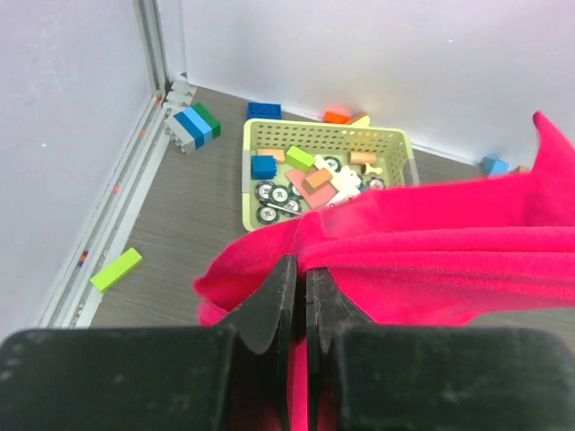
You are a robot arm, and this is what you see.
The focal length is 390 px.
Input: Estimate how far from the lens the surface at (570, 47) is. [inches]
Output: About 22.3 in.
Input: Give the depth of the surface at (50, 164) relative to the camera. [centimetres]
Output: About 51.7 cm.
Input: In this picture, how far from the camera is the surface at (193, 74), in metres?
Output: About 0.780 m.
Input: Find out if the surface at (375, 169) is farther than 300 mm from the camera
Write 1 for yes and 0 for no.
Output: 1
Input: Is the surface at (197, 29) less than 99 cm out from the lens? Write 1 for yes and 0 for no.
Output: 1
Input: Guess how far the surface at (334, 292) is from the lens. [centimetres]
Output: About 10.1 cm.
